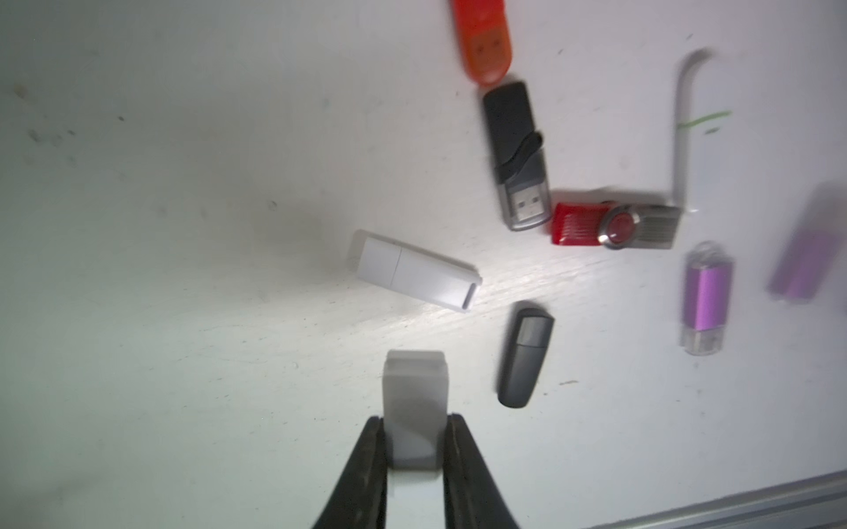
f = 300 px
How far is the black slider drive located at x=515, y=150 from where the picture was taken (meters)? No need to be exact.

roughly 0.12 m

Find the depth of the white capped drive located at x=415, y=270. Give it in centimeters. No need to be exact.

roughly 13 cm

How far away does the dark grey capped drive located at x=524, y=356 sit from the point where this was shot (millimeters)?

roughly 148 mm

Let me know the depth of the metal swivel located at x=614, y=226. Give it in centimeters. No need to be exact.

roughly 13 cm

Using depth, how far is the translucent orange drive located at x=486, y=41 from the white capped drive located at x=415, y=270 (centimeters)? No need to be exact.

roughly 9 cm

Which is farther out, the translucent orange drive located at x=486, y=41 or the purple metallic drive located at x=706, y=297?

the purple metallic drive

